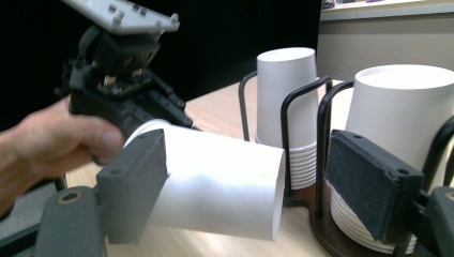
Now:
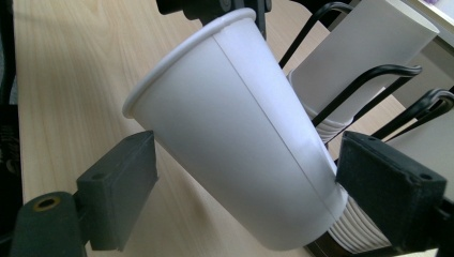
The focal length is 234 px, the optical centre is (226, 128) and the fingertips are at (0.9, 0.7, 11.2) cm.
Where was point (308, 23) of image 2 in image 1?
[240, 94]
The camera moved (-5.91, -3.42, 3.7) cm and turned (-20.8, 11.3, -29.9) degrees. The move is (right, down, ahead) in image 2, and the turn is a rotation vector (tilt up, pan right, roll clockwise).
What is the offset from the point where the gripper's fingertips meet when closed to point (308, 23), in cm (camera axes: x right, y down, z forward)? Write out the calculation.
Same point in image 1: (240, 94)
Lens distortion: small
Corrected for the turn = (240, 94) rotated by (20.8, -11.3, 29.9) degrees = (235, 3)
Parallax in x = 235 - 308 = -73 px
Pixels from centre = 235 - 226 = 9 px
Depth = (focal length * move right - pixels from centre * move ahead) / parallax = (234 * (-5.91) - 9 * 3.7) / (-73) = (-1382.94 - 33.3) / (-73) = -1416.24 / (-73) = 19.4 cm
Right of the camera ≈ 6.9 cm
Down from the camera ≈ -8.8 cm
Offset = (right, down, depth) - fingertips = (6.9, -8.8, 19.4) - (0.9, 0.7, 11.2) = (6.0, -9.5, 8.2) cm
Between the fingers? no
